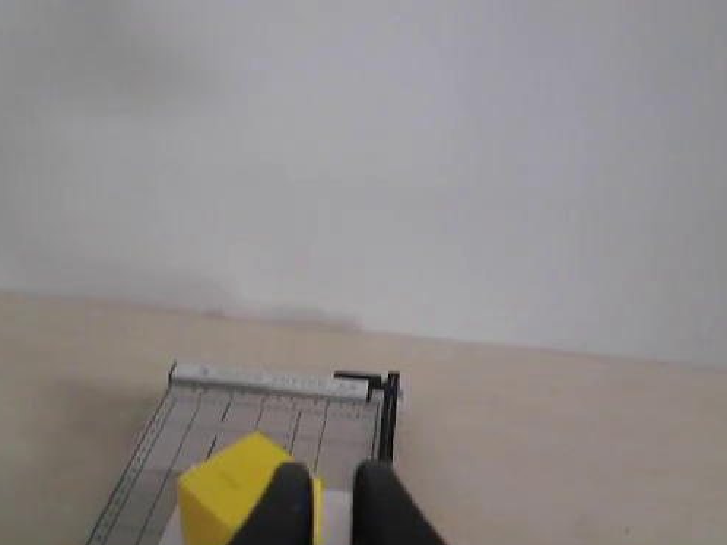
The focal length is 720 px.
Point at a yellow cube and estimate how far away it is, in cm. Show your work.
Location: (219, 493)
Edges: (183, 535), (264, 435)
Size in pixels = √((264 − 183)² + (535 − 435)²) = 129 px
Physical size ≈ 7.6 cm
Depth = focal length × physical size ÷ size in pixels = 720 × 7.6 ÷ 129 = 42.4 cm
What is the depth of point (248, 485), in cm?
41.9
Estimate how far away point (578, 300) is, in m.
0.67
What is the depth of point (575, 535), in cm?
51.7
